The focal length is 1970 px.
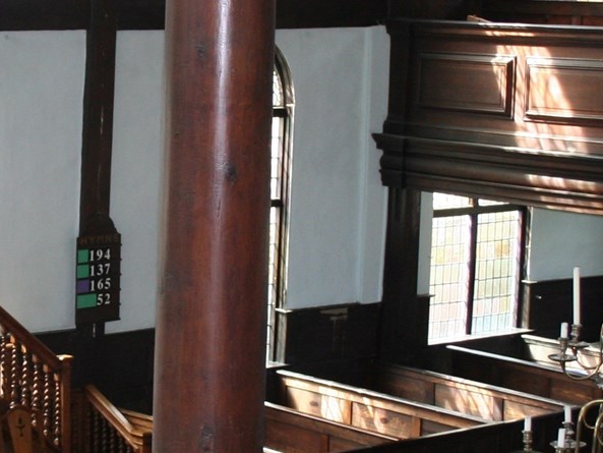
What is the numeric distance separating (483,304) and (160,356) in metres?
12.2

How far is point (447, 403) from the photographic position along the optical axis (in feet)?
46.9

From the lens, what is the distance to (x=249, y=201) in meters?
4.66

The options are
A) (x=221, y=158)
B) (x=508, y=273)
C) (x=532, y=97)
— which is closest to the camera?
(x=221, y=158)

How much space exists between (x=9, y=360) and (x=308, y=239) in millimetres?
3720

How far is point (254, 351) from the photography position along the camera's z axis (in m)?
4.74

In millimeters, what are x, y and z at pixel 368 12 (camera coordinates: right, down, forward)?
(497, -1590, 14738)

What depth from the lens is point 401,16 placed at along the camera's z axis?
14.7m

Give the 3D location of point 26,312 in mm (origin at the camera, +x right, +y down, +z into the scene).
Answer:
(-1814, 566, 12930)

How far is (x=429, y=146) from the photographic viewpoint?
14529 millimetres

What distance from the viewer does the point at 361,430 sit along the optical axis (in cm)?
1280

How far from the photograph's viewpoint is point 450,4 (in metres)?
14.9

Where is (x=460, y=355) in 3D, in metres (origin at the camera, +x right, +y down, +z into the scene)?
(1.23, 1.01, 15.52)

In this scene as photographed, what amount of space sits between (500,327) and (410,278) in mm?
1787

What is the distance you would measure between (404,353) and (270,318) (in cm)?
132

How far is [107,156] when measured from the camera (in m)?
13.1

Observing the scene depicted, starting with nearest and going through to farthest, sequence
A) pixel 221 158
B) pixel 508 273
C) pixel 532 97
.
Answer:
pixel 221 158, pixel 532 97, pixel 508 273

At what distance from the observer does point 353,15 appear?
48.1 feet

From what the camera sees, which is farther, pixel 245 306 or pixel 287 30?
pixel 287 30

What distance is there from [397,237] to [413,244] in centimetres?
15

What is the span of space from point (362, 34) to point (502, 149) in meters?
1.61

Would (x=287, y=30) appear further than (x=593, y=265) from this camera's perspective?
No
